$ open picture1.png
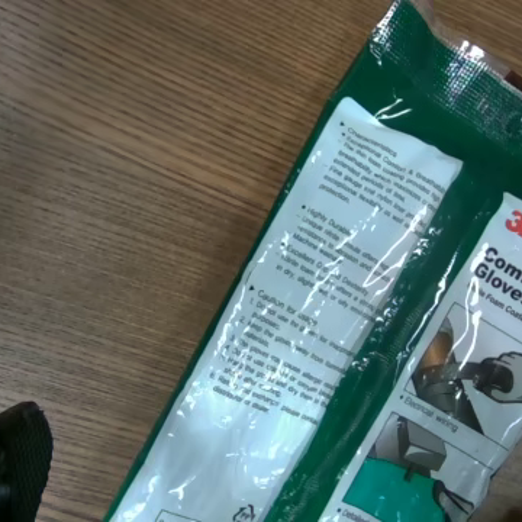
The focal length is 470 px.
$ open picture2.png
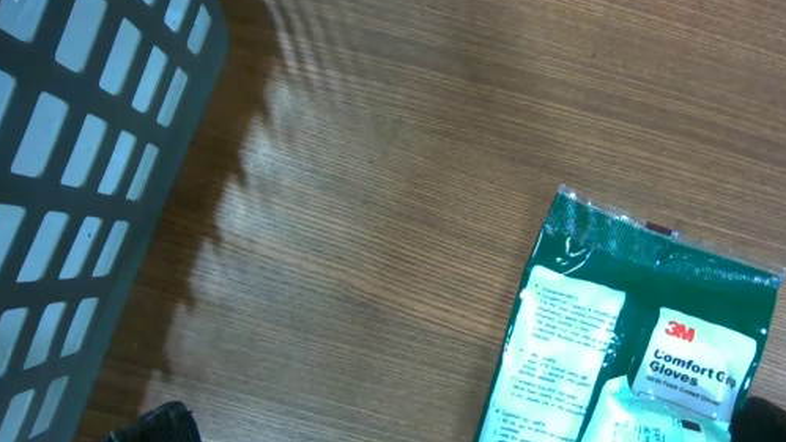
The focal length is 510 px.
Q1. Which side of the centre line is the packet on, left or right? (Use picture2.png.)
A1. Right

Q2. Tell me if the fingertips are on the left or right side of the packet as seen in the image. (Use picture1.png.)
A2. Left

